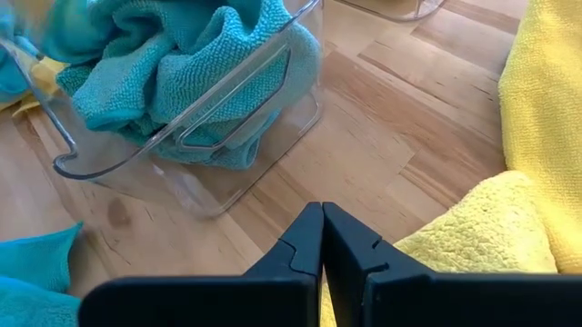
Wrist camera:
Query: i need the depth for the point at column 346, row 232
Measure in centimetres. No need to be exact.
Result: The camera is 8 cm from the point at column 346, row 232.
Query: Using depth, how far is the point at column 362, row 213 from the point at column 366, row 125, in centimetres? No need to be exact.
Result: Approximately 7 cm.
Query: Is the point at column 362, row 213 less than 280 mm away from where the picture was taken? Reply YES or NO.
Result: YES
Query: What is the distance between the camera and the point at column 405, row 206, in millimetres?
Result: I'd say 201 mm.
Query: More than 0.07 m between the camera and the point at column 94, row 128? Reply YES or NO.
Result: YES
